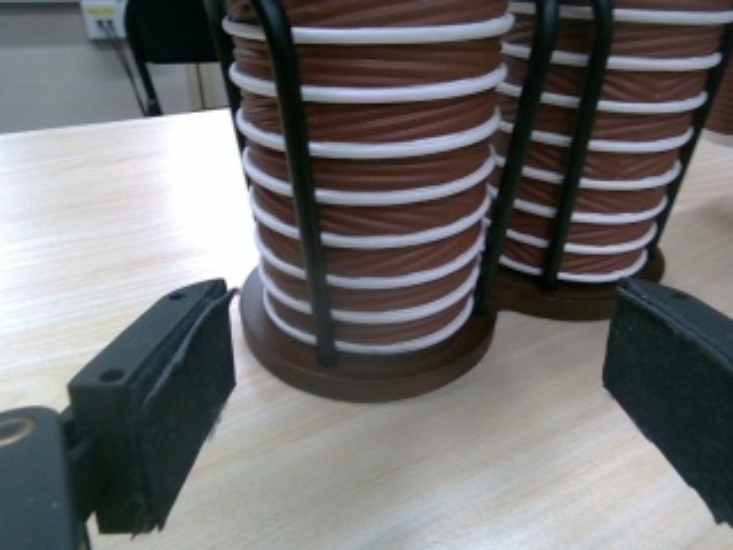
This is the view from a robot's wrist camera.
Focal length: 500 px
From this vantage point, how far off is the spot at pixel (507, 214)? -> It's 0.176 m away.
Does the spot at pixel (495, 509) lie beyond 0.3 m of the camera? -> no
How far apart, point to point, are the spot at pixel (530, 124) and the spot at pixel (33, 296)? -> About 0.220 m.
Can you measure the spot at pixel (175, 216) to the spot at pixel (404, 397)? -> 0.188 m or so.
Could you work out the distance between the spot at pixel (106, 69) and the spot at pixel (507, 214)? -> 1.476 m
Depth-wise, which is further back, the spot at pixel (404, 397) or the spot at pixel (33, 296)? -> The spot at pixel (33, 296) sits farther back.
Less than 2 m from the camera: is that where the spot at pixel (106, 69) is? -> yes
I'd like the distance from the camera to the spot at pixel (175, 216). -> Looks like 0.292 m.
